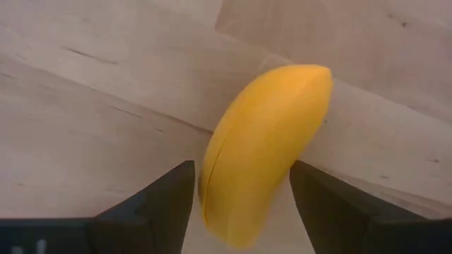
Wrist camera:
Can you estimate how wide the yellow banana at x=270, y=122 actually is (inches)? I'd put it at 1.5 inches.
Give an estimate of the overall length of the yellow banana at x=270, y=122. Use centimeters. About 8.7 centimeters, I think.
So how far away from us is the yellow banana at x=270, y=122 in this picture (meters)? 0.092 meters, roughly.
